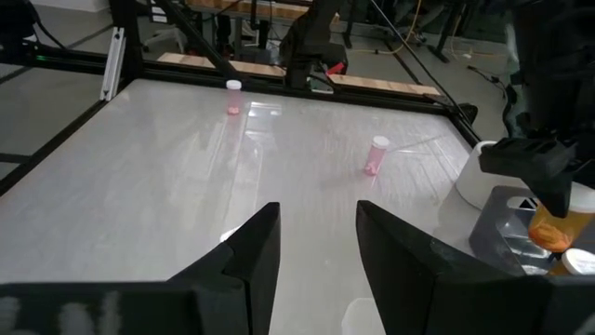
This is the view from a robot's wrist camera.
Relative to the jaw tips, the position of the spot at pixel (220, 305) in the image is lower.
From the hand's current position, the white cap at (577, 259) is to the right.
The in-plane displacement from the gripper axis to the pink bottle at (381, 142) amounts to 119 mm right and 74 mm down.
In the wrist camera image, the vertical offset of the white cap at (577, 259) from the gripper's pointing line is 140 mm down.
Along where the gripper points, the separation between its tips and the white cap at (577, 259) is 158 mm.
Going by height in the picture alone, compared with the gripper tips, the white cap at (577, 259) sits lower.
